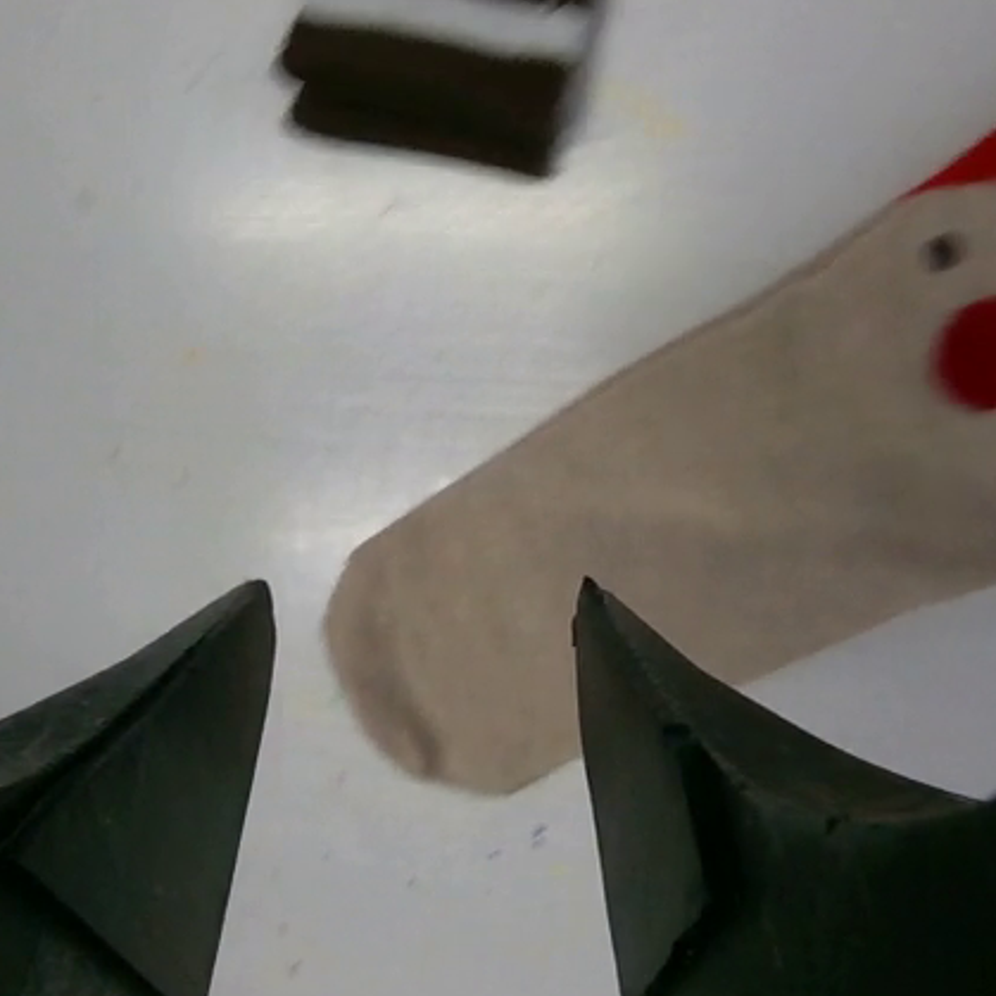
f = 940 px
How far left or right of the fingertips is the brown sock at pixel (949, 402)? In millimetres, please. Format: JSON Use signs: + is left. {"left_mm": -112}
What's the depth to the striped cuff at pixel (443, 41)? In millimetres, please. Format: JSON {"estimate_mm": 215}
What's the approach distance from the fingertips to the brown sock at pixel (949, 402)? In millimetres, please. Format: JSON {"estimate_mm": 64}
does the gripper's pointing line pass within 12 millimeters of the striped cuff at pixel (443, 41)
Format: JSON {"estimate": false}
